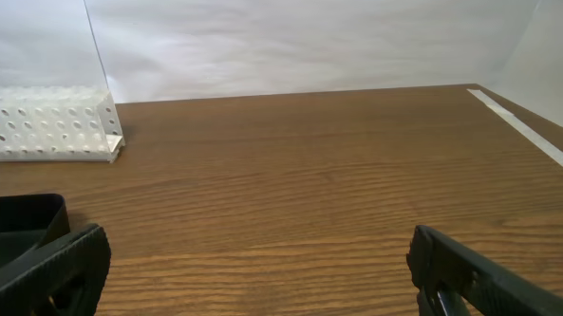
Relative to the hand, does the white rack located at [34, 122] fall on the left or right? Tell me briefly. -> Hmm, left.
Please estimate how far the white rack lies ahead of the gripper tips along its pointing axis. Answer in centimeters. Tell me briefly. -> 27.9 centimetres ahead.
